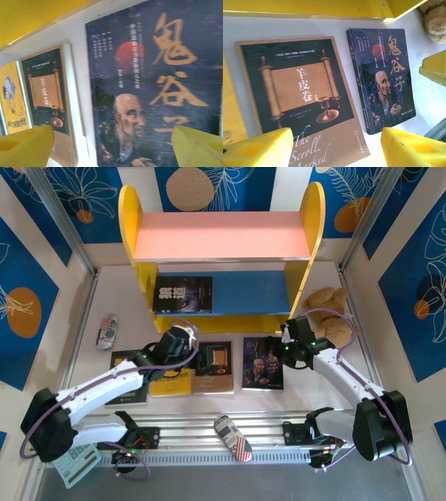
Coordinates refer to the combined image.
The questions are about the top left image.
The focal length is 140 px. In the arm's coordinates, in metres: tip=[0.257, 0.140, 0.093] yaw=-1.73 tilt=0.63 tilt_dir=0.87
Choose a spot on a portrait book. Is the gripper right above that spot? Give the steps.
Portrait book: pixel (153, 86)
Spot straight below the gripper: (144, 106)
Gap right in the picture ≈ 0.010 m
Gap up in the picture ≈ 0.023 m
Picture right, in the arm's axes = (cos(yaw), sin(yaw)) = (cos(-1.73), sin(-1.73)) = (-0.159, -0.987)
Picture up, in the arm's axes = (-sin(yaw), cos(yaw)) = (0.987, -0.159)
Move = gap right × picture right + gap up × picture up = 0.010 × (-0.159, -0.987) + 0.023 × (0.987, -0.159) = (0.021, -0.014) m
Goal = tip + move = (0.257, 0.140) + (0.021, -0.014) = (0.278, 0.126) m
Distance to move = √(0.021² + (-0.014)²) = 0.025 m
Lined up (within 0.02 m)? 0.025 ≥ 0.02, so no
